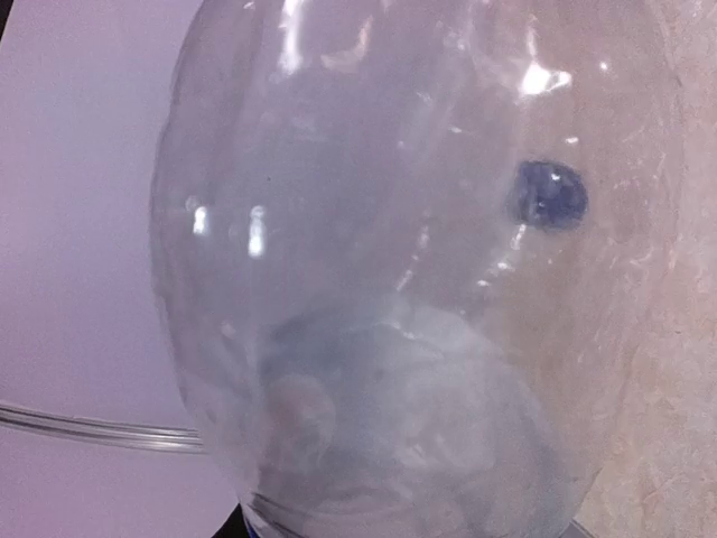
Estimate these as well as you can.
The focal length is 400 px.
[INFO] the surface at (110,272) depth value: 19.0 in
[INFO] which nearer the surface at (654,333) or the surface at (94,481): The surface at (654,333)
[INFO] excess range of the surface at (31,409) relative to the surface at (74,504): 4.8 in
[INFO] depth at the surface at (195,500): 17.9 in
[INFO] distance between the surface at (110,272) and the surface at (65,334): 5.3 in
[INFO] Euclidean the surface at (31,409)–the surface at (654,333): 35.5 in
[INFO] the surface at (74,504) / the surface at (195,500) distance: 7.0 in
